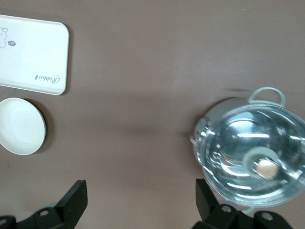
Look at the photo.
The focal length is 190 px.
Operator: Estimate the real-world distance between the spot at column 82, row 13 and the tray located at column 31, row 52. (Unit: millimeters)
Robot: About 208 mm apart.
Operator: Is the spot at column 290, row 26 nearer to the camera than the tray located at column 31, row 52, or the other way round?
Robot: The spot at column 290, row 26 is closest.
Operator: The spot at column 78, row 11 is it farther from camera than the plate located at column 21, row 125?
Robot: no
